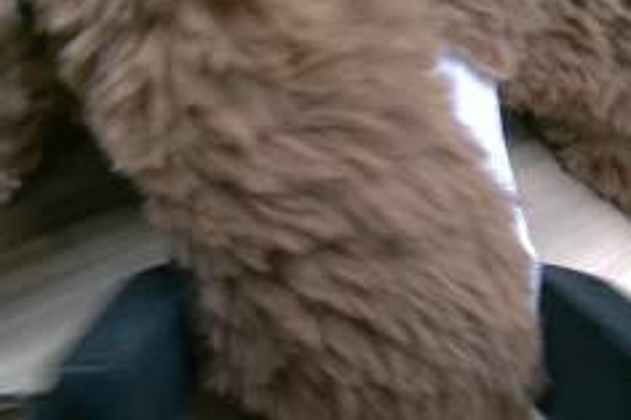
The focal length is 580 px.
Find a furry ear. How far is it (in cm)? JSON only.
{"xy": [249, 62], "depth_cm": 7.4}
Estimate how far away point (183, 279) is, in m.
0.09
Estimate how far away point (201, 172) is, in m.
0.07
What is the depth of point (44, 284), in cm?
12.6
